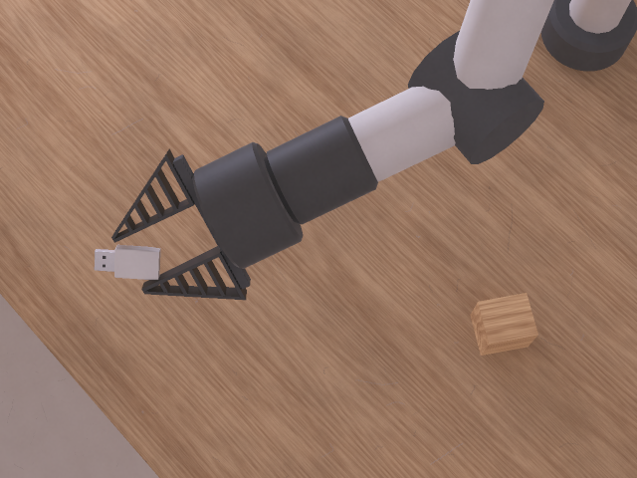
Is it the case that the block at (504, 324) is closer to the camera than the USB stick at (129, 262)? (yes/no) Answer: no
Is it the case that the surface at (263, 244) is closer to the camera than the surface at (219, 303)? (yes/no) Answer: yes
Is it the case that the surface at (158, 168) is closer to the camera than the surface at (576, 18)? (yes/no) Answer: yes
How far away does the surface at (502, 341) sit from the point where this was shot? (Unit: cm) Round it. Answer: 63 cm
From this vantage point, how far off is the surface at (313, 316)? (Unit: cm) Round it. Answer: 66 cm
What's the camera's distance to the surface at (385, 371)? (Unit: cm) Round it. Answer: 65 cm
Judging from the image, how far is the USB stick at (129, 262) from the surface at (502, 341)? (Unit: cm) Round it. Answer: 25 cm
